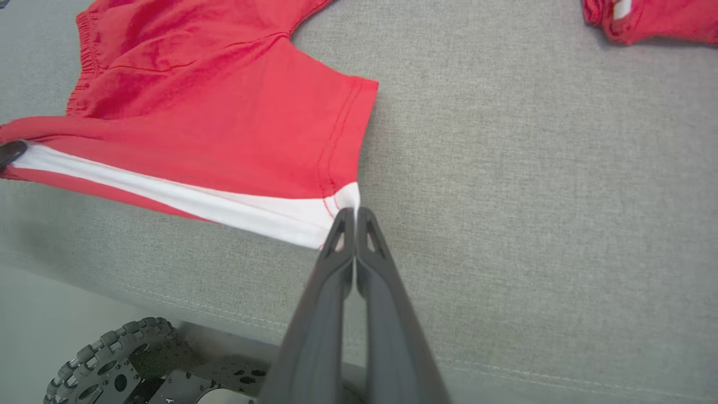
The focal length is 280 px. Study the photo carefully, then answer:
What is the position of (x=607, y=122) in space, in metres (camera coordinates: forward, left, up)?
(0.182, -0.172, 0.052)

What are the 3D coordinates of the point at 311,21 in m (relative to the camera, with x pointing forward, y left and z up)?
(0.240, 0.041, 0.155)

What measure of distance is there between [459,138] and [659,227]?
13.6 centimetres

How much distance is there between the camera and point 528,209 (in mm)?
178

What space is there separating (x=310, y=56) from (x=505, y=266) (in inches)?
8.21

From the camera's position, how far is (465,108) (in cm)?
19.8

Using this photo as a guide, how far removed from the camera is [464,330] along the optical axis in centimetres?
16.8

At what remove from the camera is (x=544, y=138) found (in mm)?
186

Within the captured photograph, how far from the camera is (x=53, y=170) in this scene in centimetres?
19.1

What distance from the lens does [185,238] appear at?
215 millimetres

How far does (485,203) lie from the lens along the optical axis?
7.18 inches

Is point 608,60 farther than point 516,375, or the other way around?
point 608,60

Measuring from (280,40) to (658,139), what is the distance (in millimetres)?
289

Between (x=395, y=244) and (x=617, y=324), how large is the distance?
139 mm

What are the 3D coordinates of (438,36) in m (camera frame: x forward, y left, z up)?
(0.217, -0.065, 0.128)

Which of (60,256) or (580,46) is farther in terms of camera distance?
(60,256)

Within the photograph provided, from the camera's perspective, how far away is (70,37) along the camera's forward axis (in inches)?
12.14

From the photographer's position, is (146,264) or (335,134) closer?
(335,134)

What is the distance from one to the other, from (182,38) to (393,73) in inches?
7.93

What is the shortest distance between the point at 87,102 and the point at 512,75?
35.2 cm

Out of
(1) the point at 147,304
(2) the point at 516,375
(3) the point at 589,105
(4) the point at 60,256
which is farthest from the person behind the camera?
(4) the point at 60,256

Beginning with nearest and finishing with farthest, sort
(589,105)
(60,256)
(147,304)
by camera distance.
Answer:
(589,105)
(147,304)
(60,256)

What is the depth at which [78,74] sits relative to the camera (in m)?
0.282
